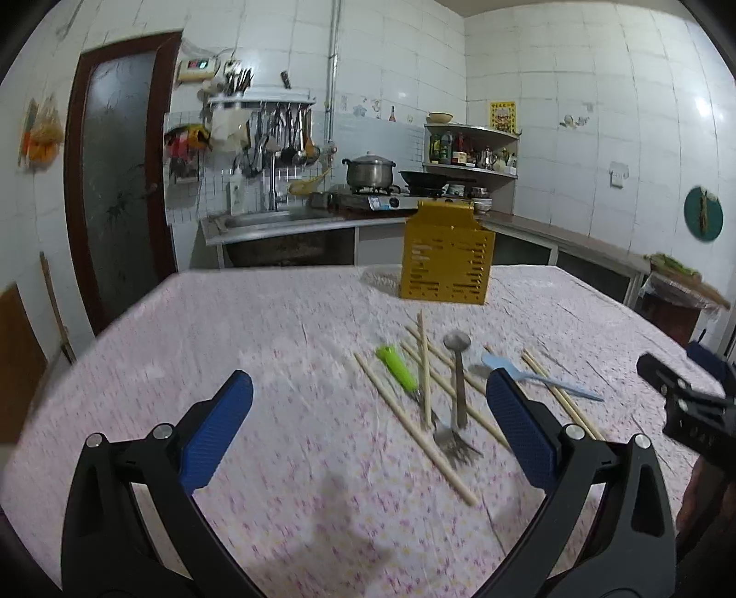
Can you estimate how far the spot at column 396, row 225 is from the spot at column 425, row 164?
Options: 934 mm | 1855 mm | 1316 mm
934 mm
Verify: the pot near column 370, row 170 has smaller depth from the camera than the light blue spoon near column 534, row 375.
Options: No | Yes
No
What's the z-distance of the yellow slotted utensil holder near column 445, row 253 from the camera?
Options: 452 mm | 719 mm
452 mm
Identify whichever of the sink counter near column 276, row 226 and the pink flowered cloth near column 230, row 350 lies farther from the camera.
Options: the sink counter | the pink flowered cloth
the sink counter
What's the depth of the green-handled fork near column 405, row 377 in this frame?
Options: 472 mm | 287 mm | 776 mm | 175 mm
287 mm
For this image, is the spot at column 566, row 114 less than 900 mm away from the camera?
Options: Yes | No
No
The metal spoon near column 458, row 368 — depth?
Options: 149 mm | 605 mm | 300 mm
300 mm
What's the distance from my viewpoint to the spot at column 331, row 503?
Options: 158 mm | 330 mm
158 mm
